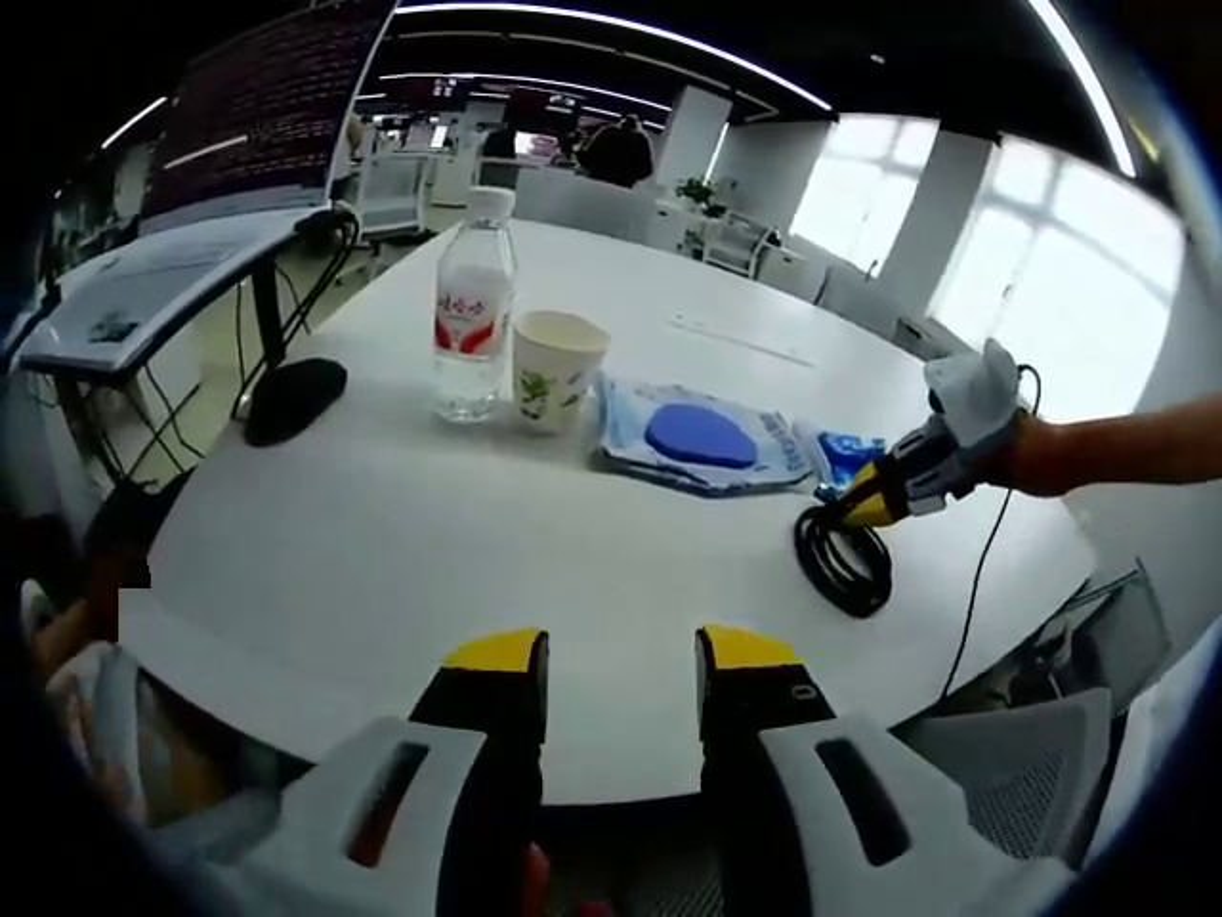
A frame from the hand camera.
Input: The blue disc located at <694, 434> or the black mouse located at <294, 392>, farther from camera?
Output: the blue disc
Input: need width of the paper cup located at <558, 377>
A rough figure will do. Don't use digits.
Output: six centimetres
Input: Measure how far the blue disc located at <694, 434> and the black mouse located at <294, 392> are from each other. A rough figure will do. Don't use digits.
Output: thirty-four centimetres
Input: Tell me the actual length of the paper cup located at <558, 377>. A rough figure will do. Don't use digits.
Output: nine centimetres
